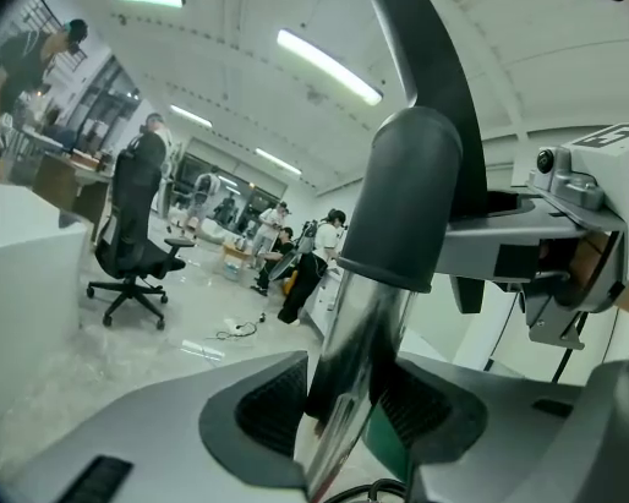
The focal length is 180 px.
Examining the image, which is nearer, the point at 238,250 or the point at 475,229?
the point at 475,229

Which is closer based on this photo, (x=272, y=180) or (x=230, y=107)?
(x=230, y=107)

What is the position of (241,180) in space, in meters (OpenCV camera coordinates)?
(-1.957, -1.880, 4.719)

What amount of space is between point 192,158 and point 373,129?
190.67 inches

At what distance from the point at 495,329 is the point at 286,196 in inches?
195.31

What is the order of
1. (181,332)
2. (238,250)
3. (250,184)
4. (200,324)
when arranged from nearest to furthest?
(181,332), (200,324), (238,250), (250,184)

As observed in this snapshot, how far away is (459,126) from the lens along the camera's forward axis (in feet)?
0.198

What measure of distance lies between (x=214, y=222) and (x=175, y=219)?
1.138 m

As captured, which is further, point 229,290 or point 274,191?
point 274,191

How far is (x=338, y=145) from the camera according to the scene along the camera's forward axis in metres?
3.276

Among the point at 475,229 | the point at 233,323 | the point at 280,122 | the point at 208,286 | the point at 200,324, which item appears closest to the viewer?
the point at 475,229

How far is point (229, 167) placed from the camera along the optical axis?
4.801m

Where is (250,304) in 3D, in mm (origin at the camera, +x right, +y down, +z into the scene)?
(-805, 642, 2218)

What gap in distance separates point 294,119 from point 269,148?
145.7 centimetres

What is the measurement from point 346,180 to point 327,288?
2.932m

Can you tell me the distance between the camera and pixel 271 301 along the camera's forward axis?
2.616 meters

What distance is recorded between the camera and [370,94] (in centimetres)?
148.5

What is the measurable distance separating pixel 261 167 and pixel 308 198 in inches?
61.45

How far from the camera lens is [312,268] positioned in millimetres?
2168

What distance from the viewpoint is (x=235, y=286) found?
8.360 ft

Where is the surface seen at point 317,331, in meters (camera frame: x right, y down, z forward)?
(0.022, 1.024, 2.261)

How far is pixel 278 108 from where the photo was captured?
2864 millimetres

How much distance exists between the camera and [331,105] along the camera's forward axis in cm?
225.1
